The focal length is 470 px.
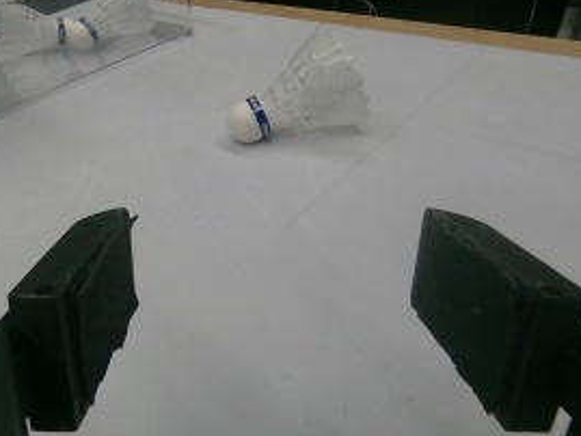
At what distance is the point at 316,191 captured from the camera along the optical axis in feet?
0.811

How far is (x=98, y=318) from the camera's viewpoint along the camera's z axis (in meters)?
0.071

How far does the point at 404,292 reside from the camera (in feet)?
0.628

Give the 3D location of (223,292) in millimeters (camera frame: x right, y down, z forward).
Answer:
(-28, 31, 194)

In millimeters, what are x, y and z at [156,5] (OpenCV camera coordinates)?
(-121, -192, 415)

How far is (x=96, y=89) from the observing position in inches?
14.36

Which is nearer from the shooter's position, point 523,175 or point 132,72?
point 523,175

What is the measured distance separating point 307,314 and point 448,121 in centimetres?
17.1

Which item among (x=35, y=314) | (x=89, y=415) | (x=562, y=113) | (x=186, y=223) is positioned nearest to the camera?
(x=35, y=314)

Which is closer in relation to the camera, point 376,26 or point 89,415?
point 89,415

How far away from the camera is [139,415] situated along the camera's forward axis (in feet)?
0.496

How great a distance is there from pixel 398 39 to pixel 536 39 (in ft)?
0.387

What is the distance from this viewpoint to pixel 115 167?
0.274 meters

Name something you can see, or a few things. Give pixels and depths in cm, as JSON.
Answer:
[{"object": "loose shuttlecock", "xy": [303, 91], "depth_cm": 26.8}]

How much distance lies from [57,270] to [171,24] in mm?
425

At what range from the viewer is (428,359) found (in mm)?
167

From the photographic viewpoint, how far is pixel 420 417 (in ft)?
0.493

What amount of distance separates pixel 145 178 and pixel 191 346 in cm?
12.4
